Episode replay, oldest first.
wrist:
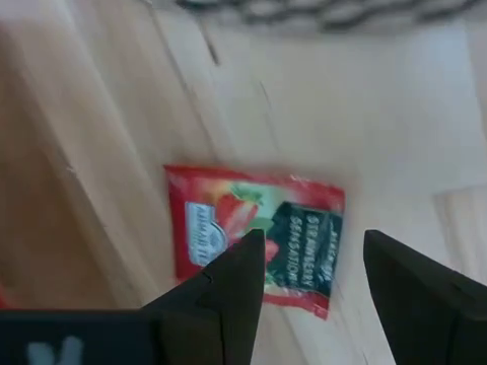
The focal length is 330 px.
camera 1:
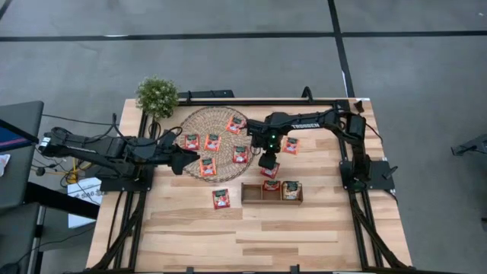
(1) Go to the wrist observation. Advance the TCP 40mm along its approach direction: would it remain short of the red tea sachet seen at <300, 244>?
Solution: No.
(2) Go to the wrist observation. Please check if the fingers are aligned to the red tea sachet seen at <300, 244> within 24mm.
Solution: Yes.
